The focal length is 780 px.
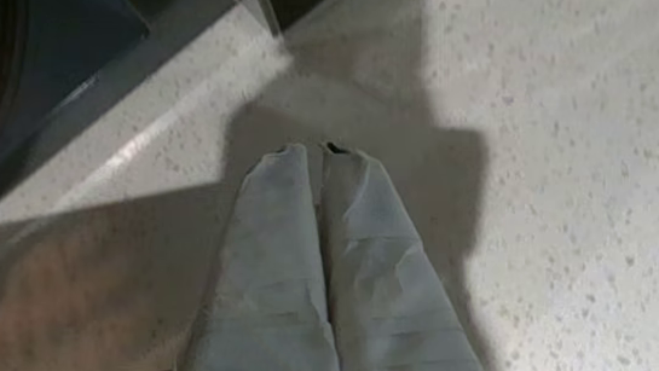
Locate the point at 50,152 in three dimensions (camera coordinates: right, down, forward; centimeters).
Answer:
(-14.3, -1.7, 38.4)

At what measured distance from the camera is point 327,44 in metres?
0.404

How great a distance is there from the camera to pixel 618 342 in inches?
14.77

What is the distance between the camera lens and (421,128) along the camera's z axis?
0.395 meters

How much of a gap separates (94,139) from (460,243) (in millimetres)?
195

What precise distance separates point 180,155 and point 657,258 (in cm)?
23.5

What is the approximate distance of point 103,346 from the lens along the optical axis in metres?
0.386

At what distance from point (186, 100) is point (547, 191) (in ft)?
0.608

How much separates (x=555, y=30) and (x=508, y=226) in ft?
0.326

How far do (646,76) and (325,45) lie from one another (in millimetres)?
154

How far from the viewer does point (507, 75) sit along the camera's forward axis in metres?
0.396

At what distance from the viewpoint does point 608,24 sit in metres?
0.396

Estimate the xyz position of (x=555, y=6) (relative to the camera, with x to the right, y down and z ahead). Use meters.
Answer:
(0.109, -0.087, 0.400)

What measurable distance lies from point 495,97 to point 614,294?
10.9 centimetres

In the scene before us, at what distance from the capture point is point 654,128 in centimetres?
38.8

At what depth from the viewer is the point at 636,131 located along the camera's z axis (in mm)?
388

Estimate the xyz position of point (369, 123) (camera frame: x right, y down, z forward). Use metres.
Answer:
(0.018, -0.031, 0.396)

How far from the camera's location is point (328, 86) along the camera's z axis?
0.400m
